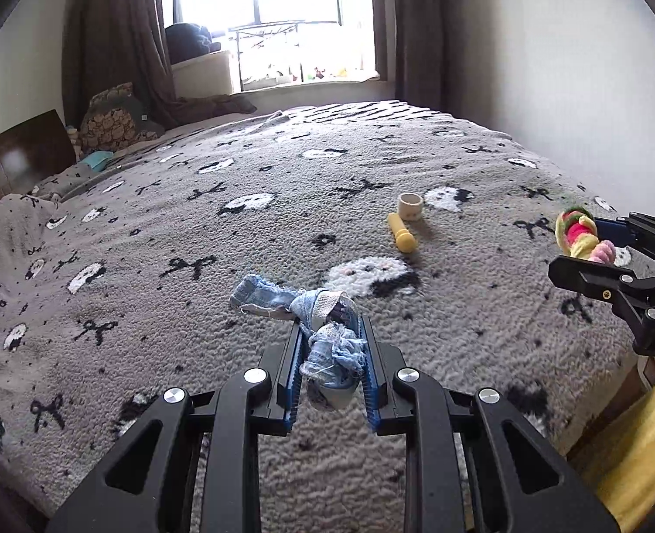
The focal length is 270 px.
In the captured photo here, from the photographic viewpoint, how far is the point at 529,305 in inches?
8.16

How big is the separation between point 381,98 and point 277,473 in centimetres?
187.8

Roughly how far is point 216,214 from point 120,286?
0.188 m

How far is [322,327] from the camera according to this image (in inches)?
4.13

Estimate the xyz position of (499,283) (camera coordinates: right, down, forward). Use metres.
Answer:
(0.176, 0.019, 0.236)

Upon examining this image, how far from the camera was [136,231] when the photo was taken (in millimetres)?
393

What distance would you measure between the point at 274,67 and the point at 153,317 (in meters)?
1.869

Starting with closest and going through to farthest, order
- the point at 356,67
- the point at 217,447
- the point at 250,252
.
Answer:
the point at 217,447, the point at 250,252, the point at 356,67

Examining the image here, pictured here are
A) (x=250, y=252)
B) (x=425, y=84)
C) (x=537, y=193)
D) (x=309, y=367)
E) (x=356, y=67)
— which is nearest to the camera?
(x=309, y=367)

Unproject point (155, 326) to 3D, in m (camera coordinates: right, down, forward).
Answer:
(-0.178, 0.063, 0.232)

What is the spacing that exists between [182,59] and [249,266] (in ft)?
5.426

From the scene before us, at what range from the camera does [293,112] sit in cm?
109.6

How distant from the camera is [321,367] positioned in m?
0.089

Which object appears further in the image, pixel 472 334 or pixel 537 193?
pixel 537 193

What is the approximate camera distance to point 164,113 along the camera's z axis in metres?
1.155

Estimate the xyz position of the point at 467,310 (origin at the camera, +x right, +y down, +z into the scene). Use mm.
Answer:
(127, 41, 219)

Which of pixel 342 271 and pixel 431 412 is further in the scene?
pixel 342 271

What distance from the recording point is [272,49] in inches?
54.21

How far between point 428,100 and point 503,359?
179.2 cm

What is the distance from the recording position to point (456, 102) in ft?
4.831

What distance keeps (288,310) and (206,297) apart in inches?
6.82

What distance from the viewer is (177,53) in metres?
1.024

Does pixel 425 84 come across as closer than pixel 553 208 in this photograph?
No
